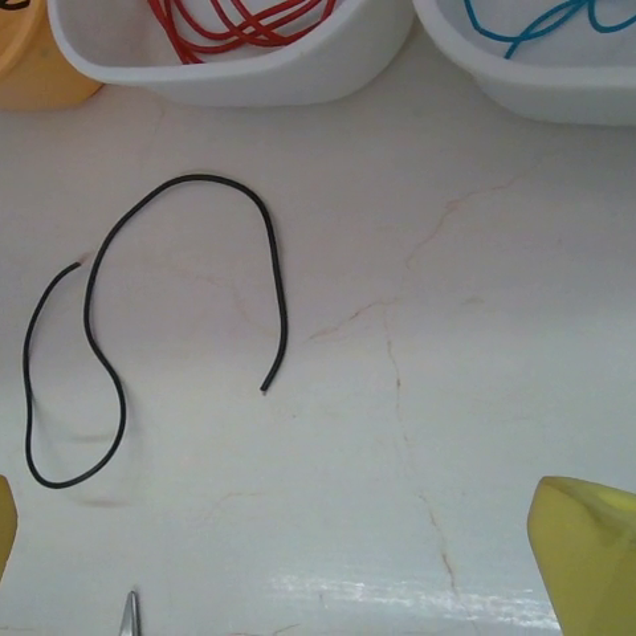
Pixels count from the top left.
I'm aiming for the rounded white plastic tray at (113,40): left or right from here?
Left, judging by the image.
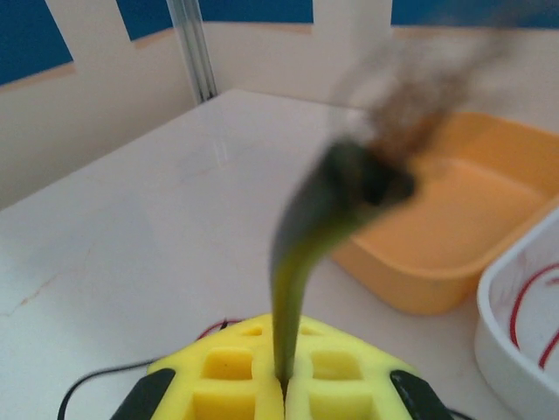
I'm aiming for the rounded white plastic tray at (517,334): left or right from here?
Right, judging by the image.
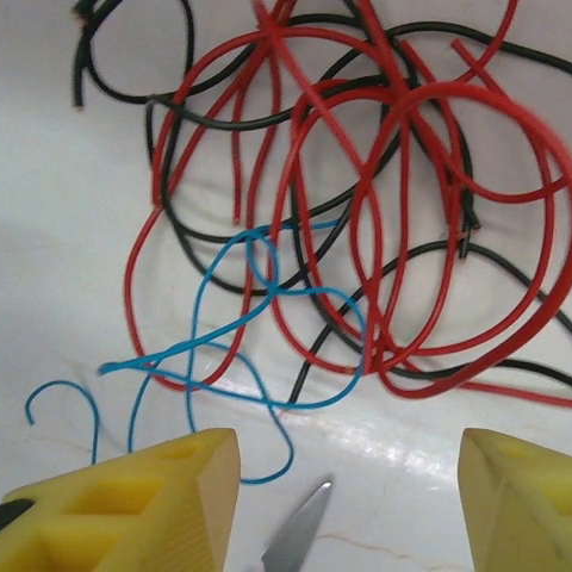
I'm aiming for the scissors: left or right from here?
Left, judging by the image.
